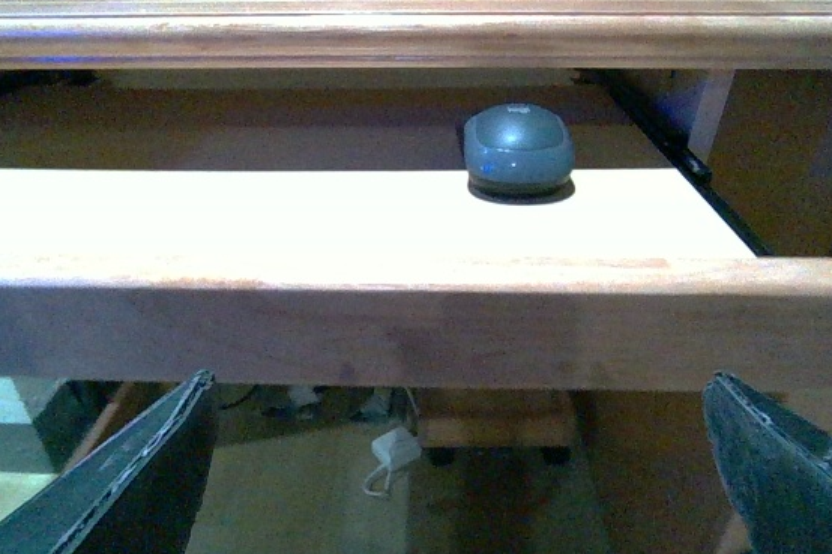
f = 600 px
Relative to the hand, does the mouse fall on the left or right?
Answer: right
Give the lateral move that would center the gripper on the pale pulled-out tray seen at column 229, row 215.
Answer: left: 3.8 inches
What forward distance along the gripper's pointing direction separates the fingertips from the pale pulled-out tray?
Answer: 7.4 inches
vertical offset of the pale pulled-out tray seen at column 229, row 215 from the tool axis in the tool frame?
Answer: down: 2.2 inches
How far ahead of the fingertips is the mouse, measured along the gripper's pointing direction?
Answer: 7.9 inches
